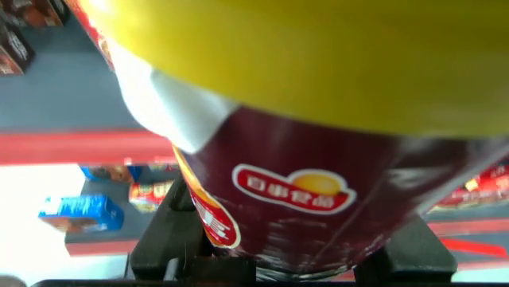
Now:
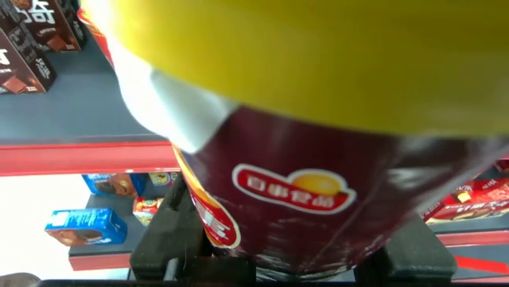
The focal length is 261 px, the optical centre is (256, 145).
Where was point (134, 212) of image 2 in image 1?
[130, 199]
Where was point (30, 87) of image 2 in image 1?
[6, 69]
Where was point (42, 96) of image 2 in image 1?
[19, 78]
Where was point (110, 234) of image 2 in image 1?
[106, 222]
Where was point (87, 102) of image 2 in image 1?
[71, 86]
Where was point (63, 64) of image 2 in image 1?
[41, 42]
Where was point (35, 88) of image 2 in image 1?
[11, 71]
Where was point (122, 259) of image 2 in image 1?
[119, 246]
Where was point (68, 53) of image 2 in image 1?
[48, 29]
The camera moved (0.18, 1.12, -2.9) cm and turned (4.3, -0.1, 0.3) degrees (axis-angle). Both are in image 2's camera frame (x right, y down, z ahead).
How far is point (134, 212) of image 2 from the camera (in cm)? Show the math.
Same point in image 1: (130, 199)
Lens distortion: small
Corrected for the turn = (130, 199) rotated by (-4.3, 0.1, -0.3) degrees = (129, 220)
Parallax in y = 220 − 212 = 8 px, too small to triangulate
Estimated depth ≈ 61.5 cm
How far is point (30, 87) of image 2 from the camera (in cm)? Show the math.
Same point in image 1: (6, 69)
Lens distortion: small
Corrected for the turn = (6, 69) rotated by (-4.3, 0.1, -0.3) degrees = (11, 91)
Parallax in x = 11 − 30 = -19 px
Pixels from centre = 11 − 256 = -245 px
Depth = (focal length × move right − pixels from centre × move ahead) ÷ parallax = (261 × 0.18 − (-245) × (-2.9)) ÷ (-19) = (46.98 − 710.5) ÷ (-19) = -663.52 ÷ (-19) = 34.9 cm
